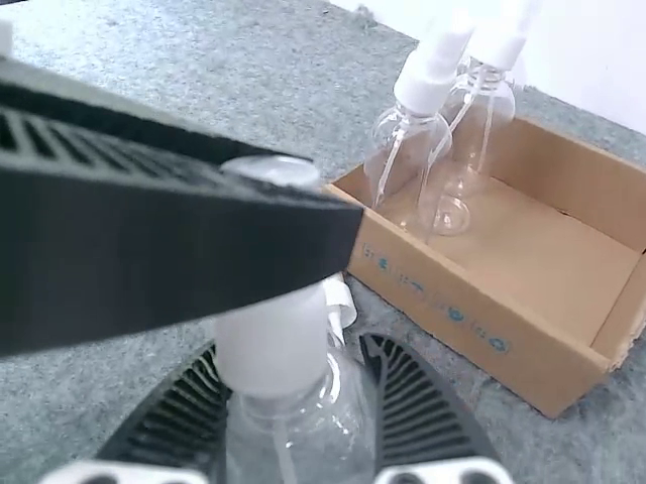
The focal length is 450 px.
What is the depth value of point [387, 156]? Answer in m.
Approx. 0.228 m

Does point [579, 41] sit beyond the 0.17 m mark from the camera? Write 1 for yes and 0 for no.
1

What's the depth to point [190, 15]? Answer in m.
Approx. 0.513 m

